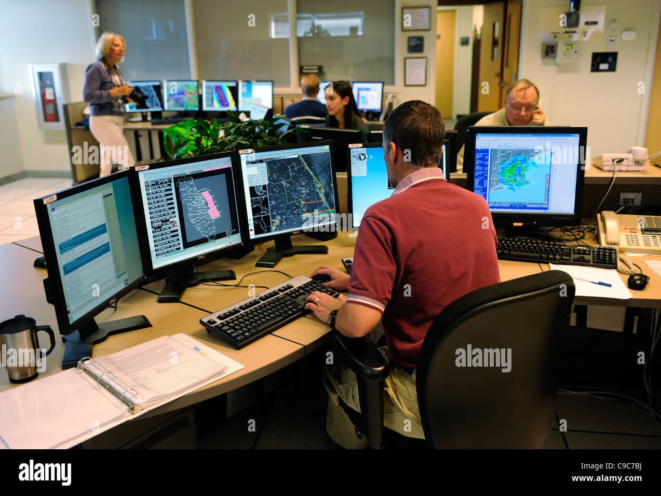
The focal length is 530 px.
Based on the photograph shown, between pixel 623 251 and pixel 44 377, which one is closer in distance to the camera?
pixel 44 377

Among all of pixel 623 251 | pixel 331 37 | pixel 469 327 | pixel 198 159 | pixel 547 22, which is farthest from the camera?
pixel 331 37

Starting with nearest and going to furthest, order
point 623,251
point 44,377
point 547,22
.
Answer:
point 44,377, point 623,251, point 547,22

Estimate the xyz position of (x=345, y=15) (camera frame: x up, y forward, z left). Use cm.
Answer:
(294, 675, -18)

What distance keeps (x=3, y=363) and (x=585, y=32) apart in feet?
20.2

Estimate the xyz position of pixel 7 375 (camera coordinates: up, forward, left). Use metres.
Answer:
(-0.34, 1.40, 0.85)

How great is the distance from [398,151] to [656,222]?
1357mm

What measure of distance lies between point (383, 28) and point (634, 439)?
228 inches

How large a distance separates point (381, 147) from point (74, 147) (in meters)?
5.54

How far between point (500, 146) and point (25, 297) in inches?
76.5

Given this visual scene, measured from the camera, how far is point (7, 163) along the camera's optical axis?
6.87 meters

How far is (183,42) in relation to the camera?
705 centimetres

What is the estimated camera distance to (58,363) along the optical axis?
1.46 metres

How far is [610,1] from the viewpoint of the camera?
222 inches

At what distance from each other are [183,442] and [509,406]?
1.11 meters

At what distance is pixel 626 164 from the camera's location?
7.81ft

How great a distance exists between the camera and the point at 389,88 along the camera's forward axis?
6.75 m

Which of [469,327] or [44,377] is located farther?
[44,377]

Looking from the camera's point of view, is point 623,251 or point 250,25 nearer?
point 623,251

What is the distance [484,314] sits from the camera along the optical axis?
1.10 m

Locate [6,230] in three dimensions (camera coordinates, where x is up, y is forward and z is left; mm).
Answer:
(164, 4944, 3001)

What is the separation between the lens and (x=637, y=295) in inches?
70.7

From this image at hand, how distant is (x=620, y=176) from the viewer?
235 cm
